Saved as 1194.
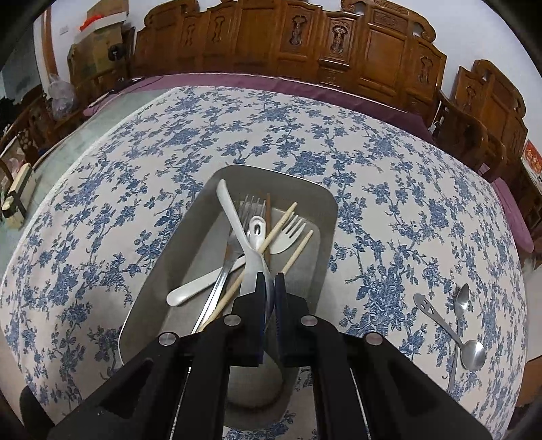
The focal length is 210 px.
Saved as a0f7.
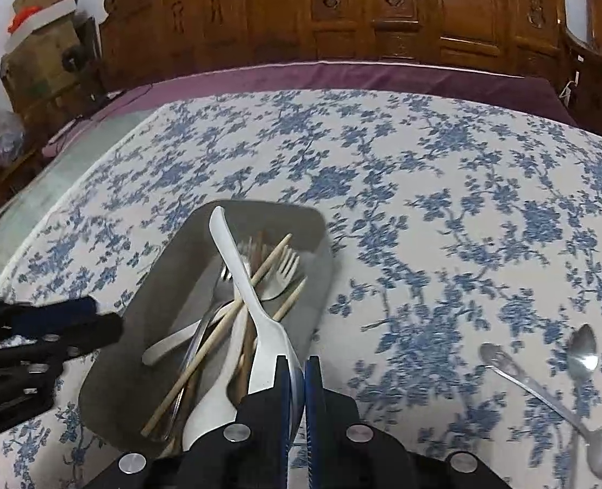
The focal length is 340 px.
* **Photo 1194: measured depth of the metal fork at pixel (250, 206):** 0.225 m
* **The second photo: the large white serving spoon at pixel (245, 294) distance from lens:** 0.161 m
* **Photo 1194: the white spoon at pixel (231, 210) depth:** 0.173 m
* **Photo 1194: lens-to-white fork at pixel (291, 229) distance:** 0.213 m
